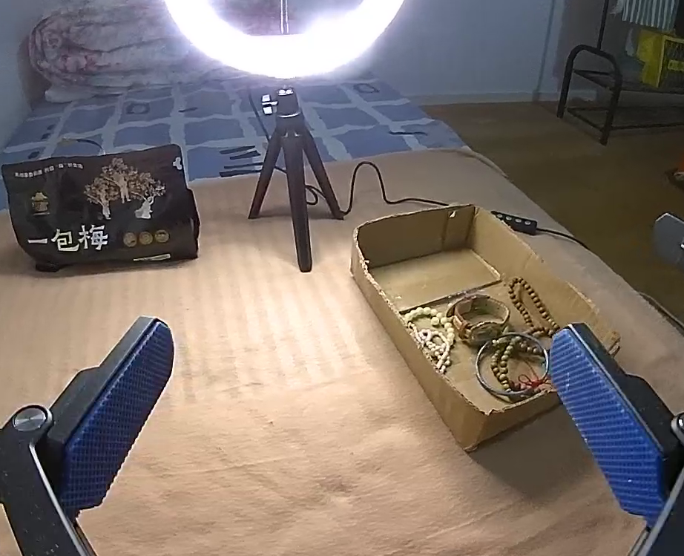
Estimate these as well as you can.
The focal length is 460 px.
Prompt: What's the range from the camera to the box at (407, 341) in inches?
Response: 15.4 inches.

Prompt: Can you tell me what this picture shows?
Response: A gripper with blue pads faces a bed where an open cardboard box of bracelets, a black bag and a lit ring light on a small tripod sit on a tan blanket.

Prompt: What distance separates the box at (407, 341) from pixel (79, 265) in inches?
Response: 16.2 inches.

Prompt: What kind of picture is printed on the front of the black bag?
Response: Trees in gold and white

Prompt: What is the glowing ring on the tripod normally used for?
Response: Lighting for photos or videos

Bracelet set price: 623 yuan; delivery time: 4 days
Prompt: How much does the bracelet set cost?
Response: 623 yuan

